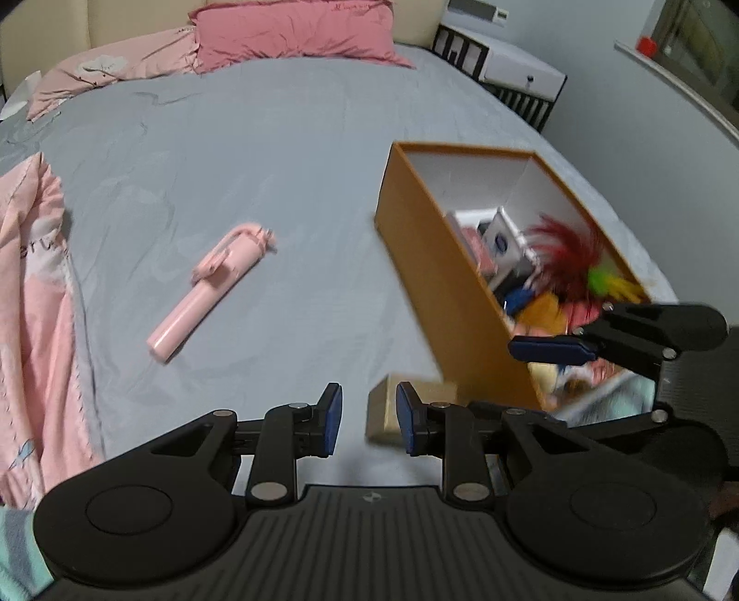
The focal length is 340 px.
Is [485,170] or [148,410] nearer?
[148,410]

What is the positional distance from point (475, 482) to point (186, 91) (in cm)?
92.9

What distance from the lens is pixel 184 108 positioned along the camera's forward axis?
57.7 cm

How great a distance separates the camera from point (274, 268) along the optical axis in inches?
14.86

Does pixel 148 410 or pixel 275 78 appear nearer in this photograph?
pixel 148 410

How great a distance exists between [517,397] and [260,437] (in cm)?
20.2

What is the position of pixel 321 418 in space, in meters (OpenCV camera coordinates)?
(-0.015, 0.035, 0.105)

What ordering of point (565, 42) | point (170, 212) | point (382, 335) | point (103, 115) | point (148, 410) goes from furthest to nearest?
1. point (565, 42)
2. point (103, 115)
3. point (170, 212)
4. point (382, 335)
5. point (148, 410)

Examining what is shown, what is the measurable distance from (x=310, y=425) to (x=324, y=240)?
336mm

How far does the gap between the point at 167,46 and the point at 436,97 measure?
867mm

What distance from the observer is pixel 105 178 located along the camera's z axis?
42.3 centimetres

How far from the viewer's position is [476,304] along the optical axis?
26.2cm

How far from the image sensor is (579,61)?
109.5 cm

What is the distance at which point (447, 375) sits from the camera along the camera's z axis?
32.6 cm

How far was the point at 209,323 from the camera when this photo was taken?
0.325 metres

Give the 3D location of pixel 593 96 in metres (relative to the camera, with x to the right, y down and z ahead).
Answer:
(1.034, -0.979, 1.114)

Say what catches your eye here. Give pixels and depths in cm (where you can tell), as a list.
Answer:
- dark pink pillow (299, 29): 83.0 cm
- grey bedsheet (257, 151): 50.5 cm
- pink selfie stick (215, 288): 32.6 cm
- small tan wooden block (384, 411): 24.9 cm
- pink garment (31, 286)
- orange cardboard box (443, 286): 30.5 cm

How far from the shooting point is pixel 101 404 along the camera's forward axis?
24.9 centimetres
